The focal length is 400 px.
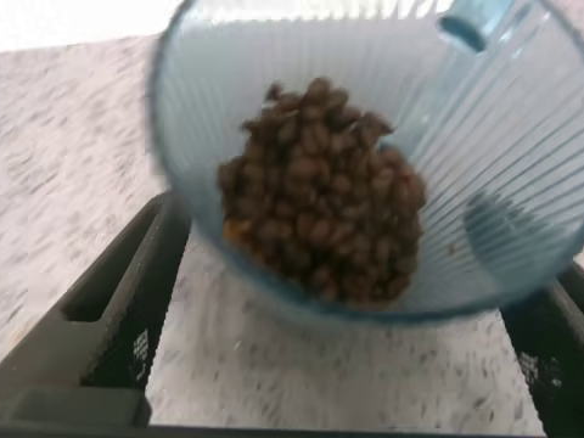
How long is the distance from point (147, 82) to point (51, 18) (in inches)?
2.31

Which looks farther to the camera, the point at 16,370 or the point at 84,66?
the point at 84,66

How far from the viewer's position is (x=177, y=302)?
161mm

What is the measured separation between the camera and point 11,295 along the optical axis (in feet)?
0.521

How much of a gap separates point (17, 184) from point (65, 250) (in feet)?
0.132

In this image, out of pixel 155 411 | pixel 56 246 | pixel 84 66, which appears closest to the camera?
pixel 155 411

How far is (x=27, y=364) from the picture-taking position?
67mm

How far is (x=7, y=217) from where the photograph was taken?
171mm

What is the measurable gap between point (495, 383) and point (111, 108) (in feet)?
0.689

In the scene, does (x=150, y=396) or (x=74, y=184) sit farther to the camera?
(x=74, y=184)

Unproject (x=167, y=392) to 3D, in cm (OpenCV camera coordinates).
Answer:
(-4.7, 6.5, 14.8)

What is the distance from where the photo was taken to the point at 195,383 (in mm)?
150

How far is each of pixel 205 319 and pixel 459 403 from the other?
0.343 ft

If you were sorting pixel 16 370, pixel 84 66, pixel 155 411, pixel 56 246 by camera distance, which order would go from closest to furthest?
pixel 16 370
pixel 155 411
pixel 56 246
pixel 84 66

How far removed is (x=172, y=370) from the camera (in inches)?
5.94

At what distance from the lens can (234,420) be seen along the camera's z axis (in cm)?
14.5

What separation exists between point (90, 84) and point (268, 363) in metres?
0.160

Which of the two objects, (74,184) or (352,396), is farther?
(74,184)

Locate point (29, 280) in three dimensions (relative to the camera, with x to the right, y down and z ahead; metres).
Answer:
(-0.107, 0.025, 0.161)

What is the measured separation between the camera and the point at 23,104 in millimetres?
192

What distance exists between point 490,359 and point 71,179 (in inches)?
7.71

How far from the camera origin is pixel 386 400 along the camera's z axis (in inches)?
5.88

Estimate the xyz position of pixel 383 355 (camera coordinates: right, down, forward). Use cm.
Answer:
(3.7, 5.4, 15.5)
